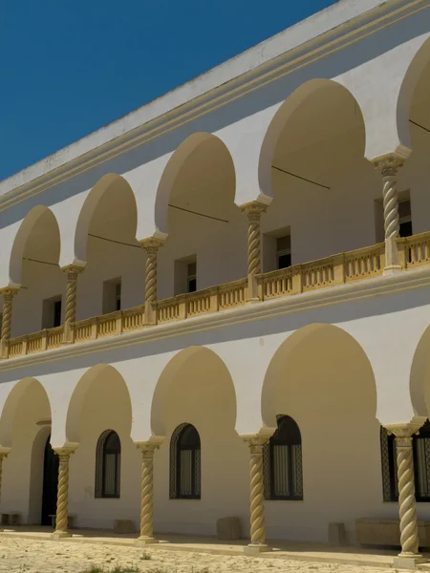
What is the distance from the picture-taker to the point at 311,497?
16.6m

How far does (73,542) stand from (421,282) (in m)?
9.88

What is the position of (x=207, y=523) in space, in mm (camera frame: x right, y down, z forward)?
(-159, 5264, 18500)

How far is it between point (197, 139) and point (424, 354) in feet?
22.8

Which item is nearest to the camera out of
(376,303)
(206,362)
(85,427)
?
(376,303)

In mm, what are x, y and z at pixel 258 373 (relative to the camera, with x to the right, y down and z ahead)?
(763, 1534, 14641)

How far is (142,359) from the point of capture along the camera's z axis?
17.1 metres

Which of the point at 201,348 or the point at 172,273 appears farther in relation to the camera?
the point at 172,273

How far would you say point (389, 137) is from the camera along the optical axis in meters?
13.1

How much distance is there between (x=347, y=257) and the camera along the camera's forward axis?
542 inches

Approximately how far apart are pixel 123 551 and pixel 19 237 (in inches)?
366

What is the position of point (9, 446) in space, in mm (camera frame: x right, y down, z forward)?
(-5159, 4010, 20906)

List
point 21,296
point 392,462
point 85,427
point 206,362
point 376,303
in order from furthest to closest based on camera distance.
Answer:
point 21,296 > point 85,427 > point 206,362 > point 392,462 > point 376,303

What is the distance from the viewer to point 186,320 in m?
16.0

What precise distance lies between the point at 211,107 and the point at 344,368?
5.79 metres

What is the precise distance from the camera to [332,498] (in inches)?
639

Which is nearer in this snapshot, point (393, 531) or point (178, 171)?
point (393, 531)

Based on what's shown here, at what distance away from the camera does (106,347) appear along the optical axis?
711 inches

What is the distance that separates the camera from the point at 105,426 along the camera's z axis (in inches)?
864

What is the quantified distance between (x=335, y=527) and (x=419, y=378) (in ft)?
14.9

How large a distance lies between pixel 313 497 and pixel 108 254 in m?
9.85

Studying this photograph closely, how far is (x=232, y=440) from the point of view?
18.4 m

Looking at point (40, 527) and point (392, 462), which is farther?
point (40, 527)
